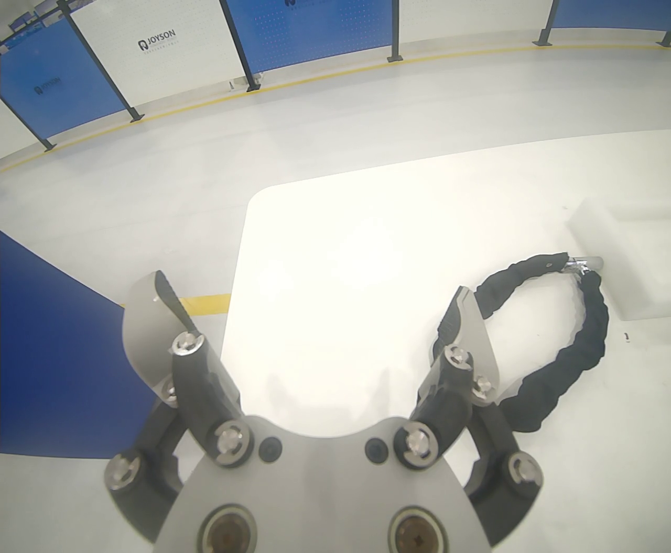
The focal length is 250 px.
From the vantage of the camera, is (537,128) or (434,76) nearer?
(537,128)

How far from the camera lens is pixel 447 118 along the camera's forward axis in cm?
164.7

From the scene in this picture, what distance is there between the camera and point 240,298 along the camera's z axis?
380 millimetres

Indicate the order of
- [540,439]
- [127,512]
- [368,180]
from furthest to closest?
1. [368,180]
2. [540,439]
3. [127,512]

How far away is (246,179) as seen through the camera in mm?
1634

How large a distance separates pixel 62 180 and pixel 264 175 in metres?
2.26

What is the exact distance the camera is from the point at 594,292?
0.875 feet

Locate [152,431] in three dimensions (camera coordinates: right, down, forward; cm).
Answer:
(-5.5, 4.9, 7.6)

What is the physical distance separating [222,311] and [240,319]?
0.85m

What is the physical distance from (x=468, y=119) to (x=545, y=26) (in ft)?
5.85

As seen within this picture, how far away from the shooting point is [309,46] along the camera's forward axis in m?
2.32

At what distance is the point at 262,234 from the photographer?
447 millimetres

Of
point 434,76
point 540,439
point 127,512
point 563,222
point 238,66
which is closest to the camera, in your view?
point 127,512

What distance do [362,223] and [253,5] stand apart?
113.57 inches

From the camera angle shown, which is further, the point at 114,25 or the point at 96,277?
the point at 114,25

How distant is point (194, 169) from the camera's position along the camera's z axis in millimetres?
1836

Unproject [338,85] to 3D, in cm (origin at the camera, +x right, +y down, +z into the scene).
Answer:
(11.7, -174.0, 222.0)

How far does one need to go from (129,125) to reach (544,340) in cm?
390.7

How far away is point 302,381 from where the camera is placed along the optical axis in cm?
29.6

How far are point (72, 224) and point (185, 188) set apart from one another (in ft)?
3.07

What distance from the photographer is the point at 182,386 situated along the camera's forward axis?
7.5 cm

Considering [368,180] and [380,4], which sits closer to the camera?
[368,180]

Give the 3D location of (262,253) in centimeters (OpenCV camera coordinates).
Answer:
(-10.6, -3.9, 42.2)
